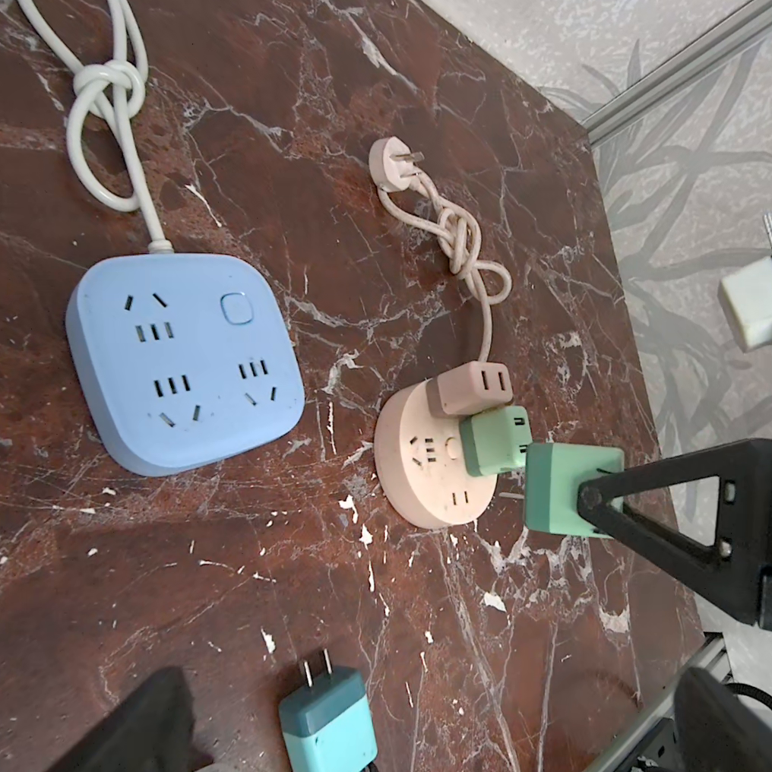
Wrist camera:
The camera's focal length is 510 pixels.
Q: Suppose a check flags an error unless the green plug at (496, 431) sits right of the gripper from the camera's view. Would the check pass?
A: yes
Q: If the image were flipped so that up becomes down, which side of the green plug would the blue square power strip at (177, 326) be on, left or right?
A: left
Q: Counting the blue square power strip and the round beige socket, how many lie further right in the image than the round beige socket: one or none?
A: none
